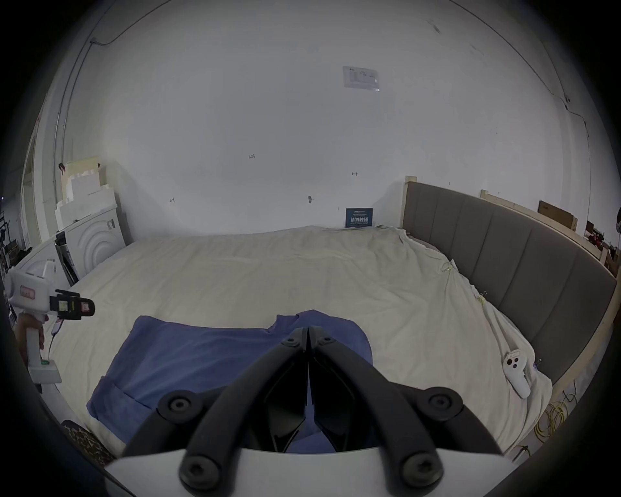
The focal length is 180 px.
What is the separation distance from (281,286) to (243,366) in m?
0.286

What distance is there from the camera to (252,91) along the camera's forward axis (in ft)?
2.561

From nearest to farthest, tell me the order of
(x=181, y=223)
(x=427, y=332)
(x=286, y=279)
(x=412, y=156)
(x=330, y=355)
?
(x=330, y=355) → (x=427, y=332) → (x=286, y=279) → (x=412, y=156) → (x=181, y=223)

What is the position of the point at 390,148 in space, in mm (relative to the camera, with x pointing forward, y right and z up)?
(951, 491, 617)

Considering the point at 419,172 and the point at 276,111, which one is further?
the point at 419,172

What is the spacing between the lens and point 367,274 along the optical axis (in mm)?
597

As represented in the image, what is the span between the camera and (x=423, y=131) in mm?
888

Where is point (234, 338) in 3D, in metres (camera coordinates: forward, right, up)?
(0.371, -0.178, -0.209)

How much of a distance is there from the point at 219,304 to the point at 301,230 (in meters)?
0.697

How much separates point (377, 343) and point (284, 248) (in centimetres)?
59.0

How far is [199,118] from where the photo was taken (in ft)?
2.686

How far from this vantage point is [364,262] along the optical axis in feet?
2.199

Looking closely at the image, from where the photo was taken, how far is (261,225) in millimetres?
1129

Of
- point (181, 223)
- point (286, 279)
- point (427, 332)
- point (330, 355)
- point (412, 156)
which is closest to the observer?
point (330, 355)

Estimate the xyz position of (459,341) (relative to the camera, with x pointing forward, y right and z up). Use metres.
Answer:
(0.309, 0.357, -0.222)

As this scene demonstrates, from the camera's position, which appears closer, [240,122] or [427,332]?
[427,332]

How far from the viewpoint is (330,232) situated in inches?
40.23

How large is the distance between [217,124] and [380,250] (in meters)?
1.158

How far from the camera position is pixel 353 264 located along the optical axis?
0.670 meters

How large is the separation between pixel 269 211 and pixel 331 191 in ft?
1.309

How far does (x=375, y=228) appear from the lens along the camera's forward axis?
1067mm

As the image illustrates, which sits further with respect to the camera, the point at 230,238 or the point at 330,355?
the point at 230,238

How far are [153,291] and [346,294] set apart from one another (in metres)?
0.689
